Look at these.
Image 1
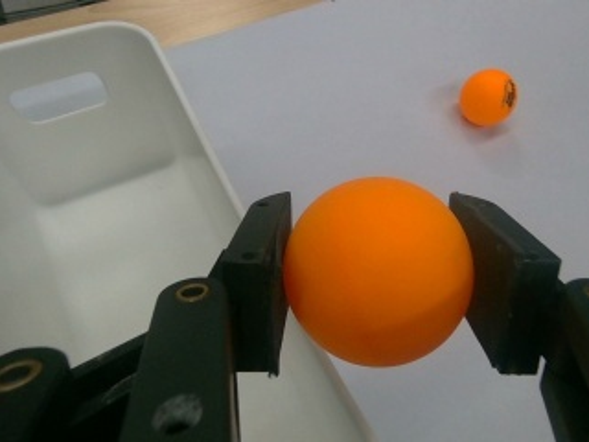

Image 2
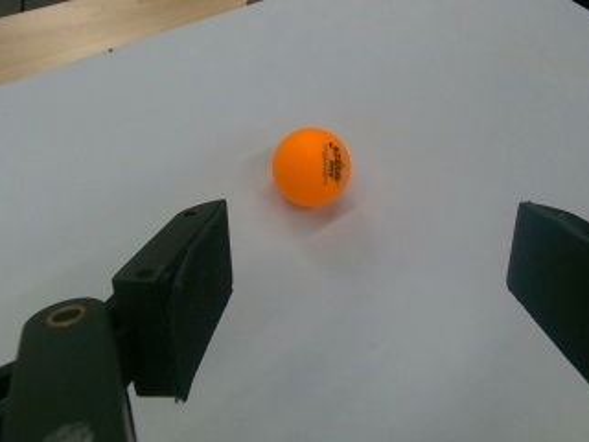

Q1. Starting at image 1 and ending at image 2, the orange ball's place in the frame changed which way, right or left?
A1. left

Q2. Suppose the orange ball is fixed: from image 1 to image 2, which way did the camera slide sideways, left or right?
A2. right

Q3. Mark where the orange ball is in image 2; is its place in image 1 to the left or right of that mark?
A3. right

